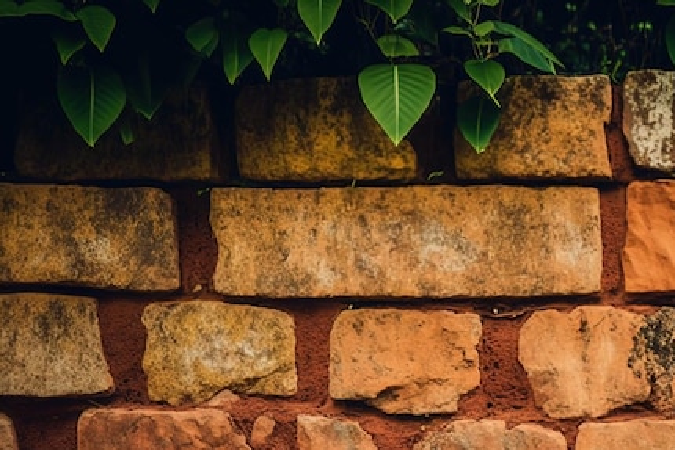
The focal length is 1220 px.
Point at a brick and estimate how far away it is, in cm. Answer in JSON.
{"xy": [407, 242], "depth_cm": 98.6}
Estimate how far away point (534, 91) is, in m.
0.983
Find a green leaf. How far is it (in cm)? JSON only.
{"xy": [397, 96], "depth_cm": 93.9}
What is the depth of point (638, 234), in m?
0.993
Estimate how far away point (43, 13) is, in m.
0.926
